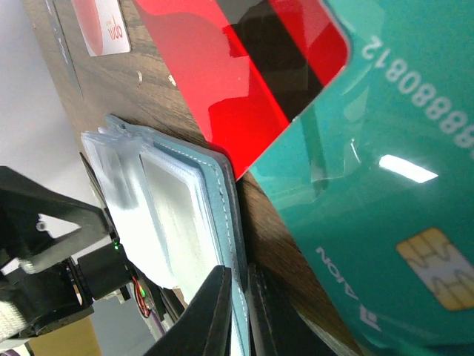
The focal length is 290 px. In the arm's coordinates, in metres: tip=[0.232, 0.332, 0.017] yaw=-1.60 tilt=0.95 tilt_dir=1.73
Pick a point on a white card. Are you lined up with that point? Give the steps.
White card: pixel (99, 16)
Where the gripper would land if lowered vertically: (246, 278)
Offset right in the picture ≈ -0.115 m
Offset up in the picture ≈ 0.071 m
Picture right, in the arm's axes = (cos(yaw), sin(yaw)) = (cos(-1.60), sin(-1.60)) = (-0.029, -1.000)
Picture up, in the arm's axes = (-sin(yaw), cos(yaw)) = (1.000, -0.029)
Move = offset right · picture right + offset up · picture up = -0.115 · (-0.029, -1.000) + 0.071 · (1.000, -0.029) = (0.074, 0.113) m
New position = tip + move = (0.232, 0.332) + (0.074, 0.113) = (0.306, 0.445) m
Length of the move = √(0.074² + 0.113²) = 0.135 m
Lined up (within 0.02 m)? 0.135 ≥ 0.02, so no
